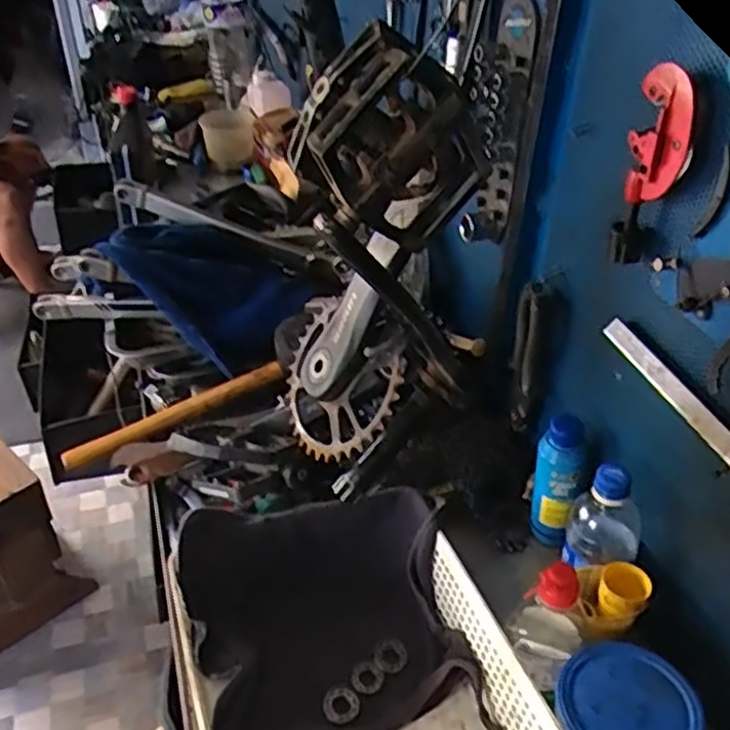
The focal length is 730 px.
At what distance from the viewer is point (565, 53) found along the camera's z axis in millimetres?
648

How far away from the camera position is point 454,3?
81.1cm

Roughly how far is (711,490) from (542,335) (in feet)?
0.772

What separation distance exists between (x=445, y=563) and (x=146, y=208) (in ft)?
2.118

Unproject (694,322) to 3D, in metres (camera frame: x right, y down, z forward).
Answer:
(0.243, -0.031, 0.535)

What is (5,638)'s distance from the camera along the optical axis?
1559mm

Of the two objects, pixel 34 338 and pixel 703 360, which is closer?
pixel 703 360

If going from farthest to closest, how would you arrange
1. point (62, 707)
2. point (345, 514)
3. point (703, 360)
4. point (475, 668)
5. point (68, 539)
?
point (68, 539) > point (62, 707) > point (345, 514) > point (475, 668) > point (703, 360)

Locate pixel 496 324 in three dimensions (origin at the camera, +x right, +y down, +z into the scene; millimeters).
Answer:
(157, -48, 867)

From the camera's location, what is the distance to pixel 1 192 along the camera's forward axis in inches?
79.60

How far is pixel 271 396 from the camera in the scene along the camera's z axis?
87.1 centimetres

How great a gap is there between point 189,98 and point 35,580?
3.885 ft

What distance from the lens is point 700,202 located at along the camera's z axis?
52.8cm

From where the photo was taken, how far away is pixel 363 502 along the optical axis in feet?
2.334

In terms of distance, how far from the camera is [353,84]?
42.0 centimetres

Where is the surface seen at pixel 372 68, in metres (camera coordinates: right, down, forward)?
(0.004, -0.171, 0.417)

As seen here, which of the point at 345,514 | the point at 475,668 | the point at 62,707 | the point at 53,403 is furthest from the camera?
the point at 62,707

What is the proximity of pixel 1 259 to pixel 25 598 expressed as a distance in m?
1.214

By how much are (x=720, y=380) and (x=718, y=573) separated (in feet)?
0.558

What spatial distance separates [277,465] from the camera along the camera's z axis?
77.3cm

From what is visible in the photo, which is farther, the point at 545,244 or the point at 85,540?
the point at 85,540

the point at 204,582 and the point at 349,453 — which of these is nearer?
the point at 349,453

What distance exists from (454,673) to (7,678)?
50.59 inches
